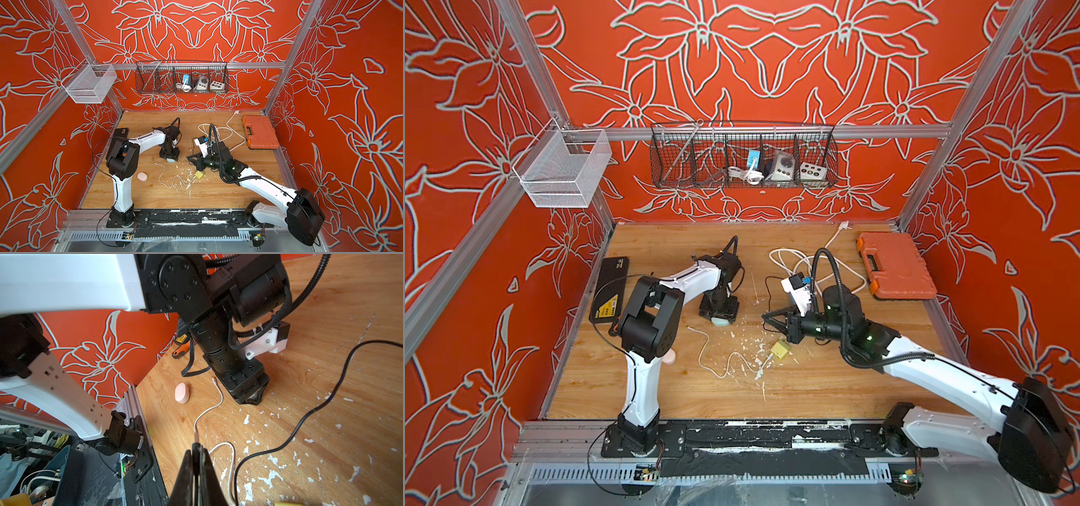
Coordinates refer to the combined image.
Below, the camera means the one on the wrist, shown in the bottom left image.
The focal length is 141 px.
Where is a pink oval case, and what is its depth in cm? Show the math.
Pixel: (181, 392)
Edges: (181, 382), (181, 403)
Span in the image = 403 - 382 = 21 px
Actual span ≈ 6.0 cm
Depth = focal length · actual span / span in the image = 141 · 6.0 / 21 = 40.3 cm
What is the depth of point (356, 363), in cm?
23.4
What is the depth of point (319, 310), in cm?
32.2
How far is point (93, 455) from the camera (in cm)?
56.8
